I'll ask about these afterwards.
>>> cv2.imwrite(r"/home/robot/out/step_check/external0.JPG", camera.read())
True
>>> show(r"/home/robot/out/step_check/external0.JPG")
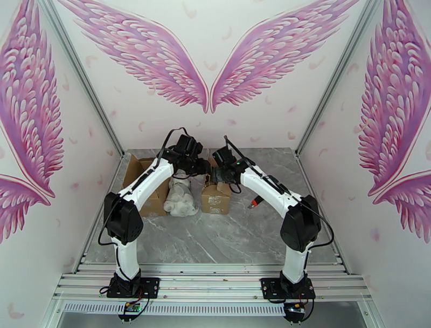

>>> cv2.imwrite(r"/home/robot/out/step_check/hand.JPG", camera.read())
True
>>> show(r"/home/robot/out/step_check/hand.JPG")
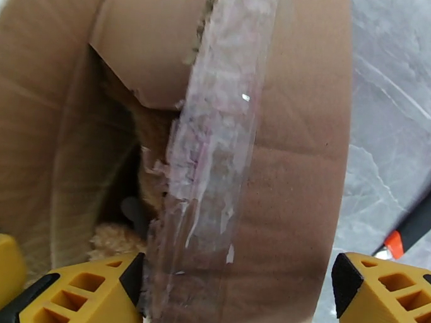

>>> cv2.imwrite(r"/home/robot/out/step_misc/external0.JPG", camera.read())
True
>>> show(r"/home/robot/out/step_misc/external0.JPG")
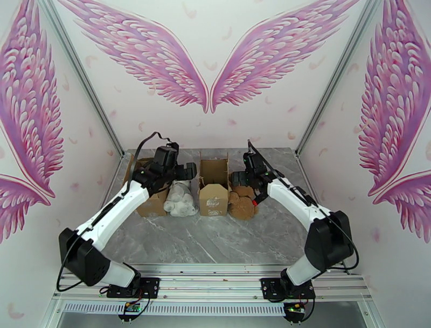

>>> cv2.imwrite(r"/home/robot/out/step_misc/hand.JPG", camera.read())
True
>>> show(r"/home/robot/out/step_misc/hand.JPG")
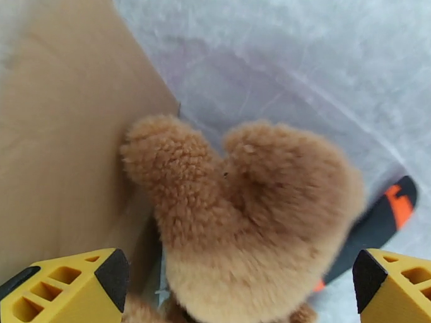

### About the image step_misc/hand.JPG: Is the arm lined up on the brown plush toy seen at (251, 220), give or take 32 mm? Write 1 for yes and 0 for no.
1

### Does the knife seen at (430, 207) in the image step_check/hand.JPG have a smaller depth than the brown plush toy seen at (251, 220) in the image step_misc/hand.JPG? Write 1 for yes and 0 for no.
0

